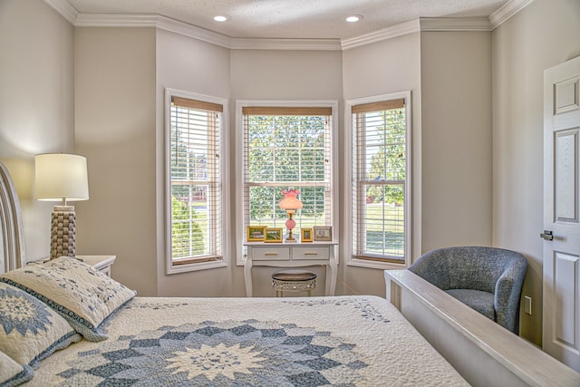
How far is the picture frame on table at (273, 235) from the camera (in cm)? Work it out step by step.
Endpoints: (264, 235), (282, 235)
Actual span ≈ 17.5 cm
Span in pixels = 282 − 264 = 18 px
Focal length ≈ 420 px
Distance from the camera = focal length × actual span / span in pixels = 420 × 17.5 / 18 = 408.3 cm
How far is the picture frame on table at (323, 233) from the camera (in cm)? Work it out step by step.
Endpoints: (313, 233), (332, 233)
Actual span ≈ 18.4 cm
Span in pixels = 332 − 313 = 19 px
Distance from the camera = focal length × actual span / span in pixels = 420 × 18.4 / 19 = 406.7 cm
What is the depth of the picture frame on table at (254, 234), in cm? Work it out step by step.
Endpoints: (246, 233), (264, 233)
Actual span ≈ 17.5 cm
Span in pixels = 264 − 246 = 18 px
Distance from the camera = focal length × actual span / span in pixels = 420 × 17.5 / 18 = 408.3 cm
